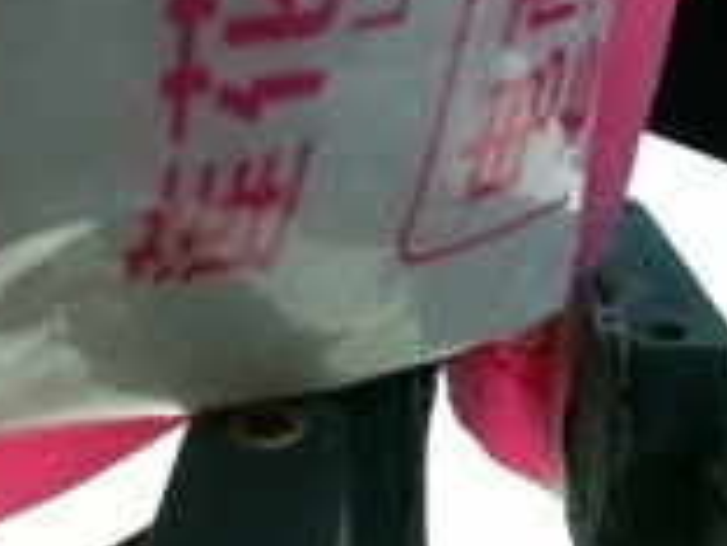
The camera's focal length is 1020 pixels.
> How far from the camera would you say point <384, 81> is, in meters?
Around 0.058 meters.
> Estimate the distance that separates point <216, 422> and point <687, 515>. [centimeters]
Around 3.7 centimeters.
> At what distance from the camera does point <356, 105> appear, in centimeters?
Around 5.8 centimeters.
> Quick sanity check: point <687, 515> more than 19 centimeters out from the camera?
No.
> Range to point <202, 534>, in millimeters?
Around 62 millimeters.
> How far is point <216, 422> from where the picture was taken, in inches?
Around 2.9 inches.
